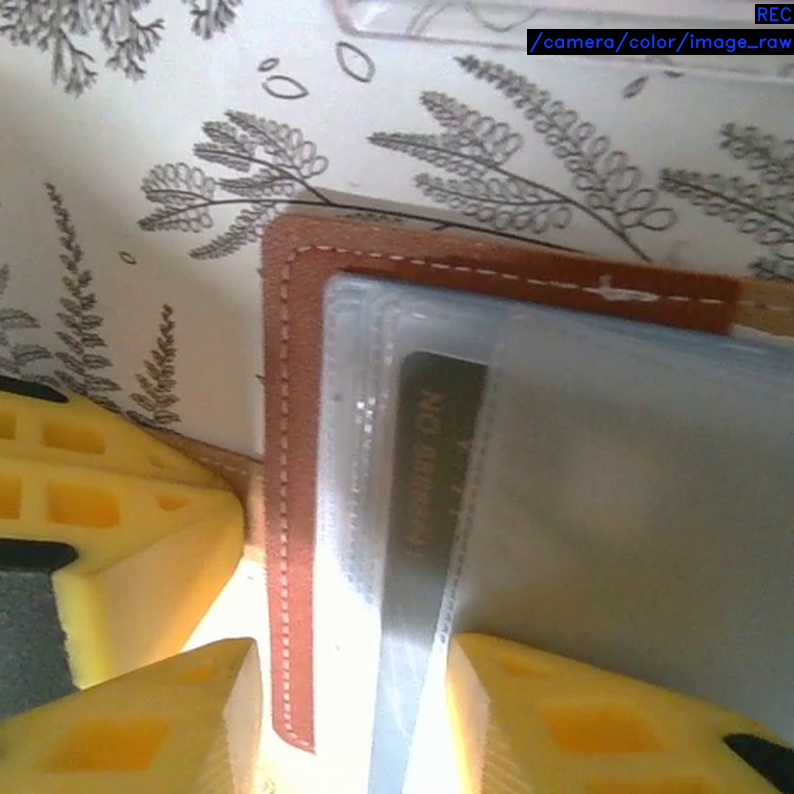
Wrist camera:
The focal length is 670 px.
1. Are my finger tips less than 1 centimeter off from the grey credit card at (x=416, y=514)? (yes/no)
no
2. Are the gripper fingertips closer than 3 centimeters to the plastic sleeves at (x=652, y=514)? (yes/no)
no
